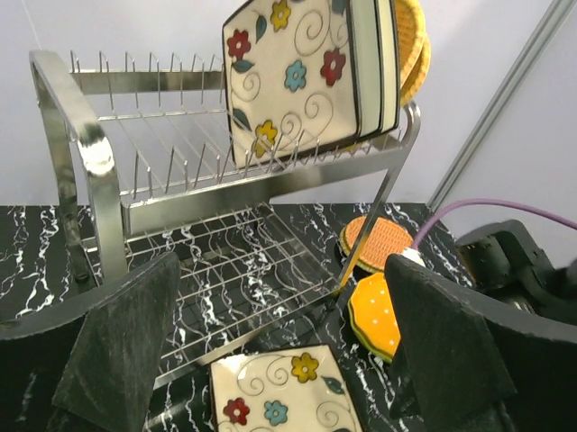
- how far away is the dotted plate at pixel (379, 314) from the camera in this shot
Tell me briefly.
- About 682 millimeters.
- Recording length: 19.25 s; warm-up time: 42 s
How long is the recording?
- The recording is 19.25 s long.
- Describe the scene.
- A two-tier metal dish rack stands on a black marble-patterned surface, with square floral plates and round yellow items on its top tier. Another floral plate and two round, food-like pieces lie on the surface. Dark gripper fingers reach in from the bottom corners.
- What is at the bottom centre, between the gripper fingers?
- It's a square cream plate with a floral pattern.
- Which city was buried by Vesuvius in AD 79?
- Pompeii
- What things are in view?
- Dish rack, floral plates, round yellow and orange pieces, purple cable, gripper fingers
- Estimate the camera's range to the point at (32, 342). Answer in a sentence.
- That's 62 millimeters.
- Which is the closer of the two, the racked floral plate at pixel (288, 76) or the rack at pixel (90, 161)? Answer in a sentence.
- I'd say the rack.
